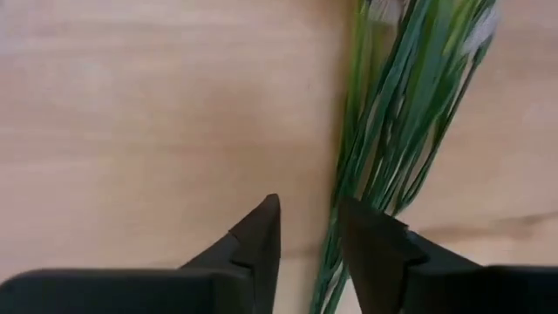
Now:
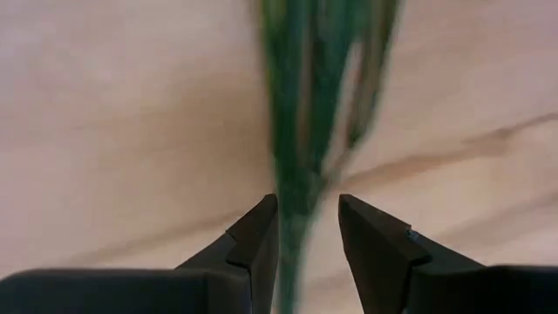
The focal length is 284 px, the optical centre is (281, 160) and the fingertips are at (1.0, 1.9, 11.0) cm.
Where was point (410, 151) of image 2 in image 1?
[444, 223]
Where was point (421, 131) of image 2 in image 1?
[457, 207]
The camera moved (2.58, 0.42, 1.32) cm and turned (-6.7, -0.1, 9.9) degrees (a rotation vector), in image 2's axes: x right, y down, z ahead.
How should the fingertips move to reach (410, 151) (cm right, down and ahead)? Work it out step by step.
Match in image 1: (444, 223)
Lens distortion: small
With the camera's turn undone = (444, 223) rotated by (6.7, 0.1, -9.9) degrees = (448, 161)
Shift in x = 448 - 410 = 38 px
Pixels from centre = 448 - 281 = 167 px
Depth = (focal length × move right - pixels from centre × move ahead) / shift = (284 × 2.58 - 167 × 1.32) / 38 = (732.72 - 220.44) / 38 = 512.28 / 38 = 13.5 cm
Right of the camera = (x - centre x) × depth / focal length = (410 - 281) × 13.5 / 284 = 6.1 cm
Down from the camera = (y - centre y) × depth / focal length = (151 - 160) × 13.5 / 284 = -0.4 cm
From the fingertips = (right, down, depth) - fingertips = (6.1, -0.4, 13.5) - (1.0, 1.9, 11.0) = (5.1, -2.3, 2.5) cm
Would closing now pinch that exact spot? no
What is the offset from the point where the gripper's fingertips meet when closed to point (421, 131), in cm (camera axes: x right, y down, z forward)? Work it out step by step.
Match in image 1: (457, 207)
Lens distortion: small
With the camera's turn undone = (457, 207) rotated by (6.7, 0.1, -9.9) degrees = (459, 143)
Shift in x = 459 - 421 = 38 px
Pixels from centre = 459 - 281 = 178 px
Depth = (focal length × move right - pixels from centre × move ahead) / shift = (284 × 2.58 - 178 × 1.32) / 38 = (732.72 - 234.96) / 38 = 497.76 / 38 = 13.1 cm
Right of the camera = (x - centre x) × depth / focal length = (421 - 281) × 13.1 / 284 = 6.5 cm
Down from the camera = (y - centre y) × depth / focal length = (131 - 160) × 13.1 / 284 = -1.3 cm
From the fingertips = (right, down, depth) - fingertips = (6.5, -1.3, 13.1) - (1.0, 1.9, 11.0) = (5.5, -3.2, 2.1) cm
Would closing now pinch that exact spot? no
